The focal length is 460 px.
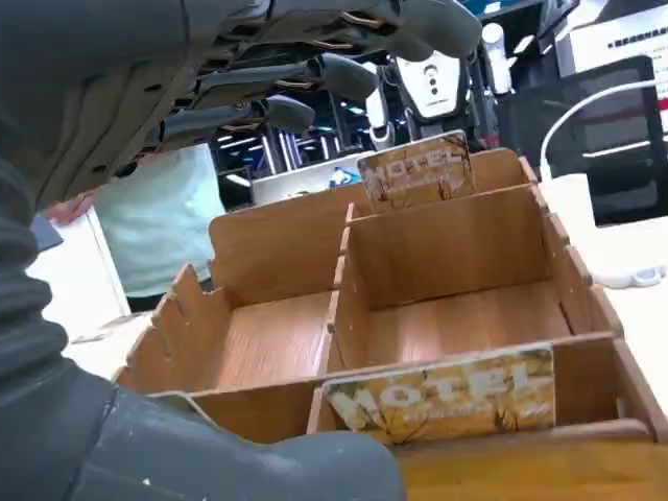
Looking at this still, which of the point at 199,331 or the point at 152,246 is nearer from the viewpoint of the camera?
the point at 199,331

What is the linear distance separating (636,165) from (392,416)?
1407mm

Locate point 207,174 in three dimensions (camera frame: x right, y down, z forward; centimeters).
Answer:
(-24.7, -14.8, 90.4)

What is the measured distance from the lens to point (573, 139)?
1318 mm

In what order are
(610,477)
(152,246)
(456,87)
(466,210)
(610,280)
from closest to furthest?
(610,477) < (466,210) < (610,280) < (152,246) < (456,87)

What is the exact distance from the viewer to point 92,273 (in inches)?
27.55

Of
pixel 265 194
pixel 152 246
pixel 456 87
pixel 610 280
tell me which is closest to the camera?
pixel 610 280

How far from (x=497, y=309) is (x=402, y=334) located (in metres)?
0.048

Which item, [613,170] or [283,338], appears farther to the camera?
[613,170]

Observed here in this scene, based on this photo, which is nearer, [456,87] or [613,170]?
[613,170]

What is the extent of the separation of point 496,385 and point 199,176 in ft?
2.795

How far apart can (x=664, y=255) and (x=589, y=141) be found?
105.8 cm

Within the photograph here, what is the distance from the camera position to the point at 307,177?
303.6cm

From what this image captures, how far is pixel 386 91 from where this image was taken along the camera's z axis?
2186 mm

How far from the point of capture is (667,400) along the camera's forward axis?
0.679 ft

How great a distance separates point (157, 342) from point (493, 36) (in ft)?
6.996

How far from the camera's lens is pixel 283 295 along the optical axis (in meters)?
0.285

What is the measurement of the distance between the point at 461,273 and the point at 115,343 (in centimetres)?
51.1

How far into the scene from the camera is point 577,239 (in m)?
0.409

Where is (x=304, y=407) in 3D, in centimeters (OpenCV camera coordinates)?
(-1.0, 5.6, 16.1)

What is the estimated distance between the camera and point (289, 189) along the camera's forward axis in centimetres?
310.3

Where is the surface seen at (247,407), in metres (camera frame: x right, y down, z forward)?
(-0.031, 0.057, 0.165)

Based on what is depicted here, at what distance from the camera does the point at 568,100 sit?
1322mm
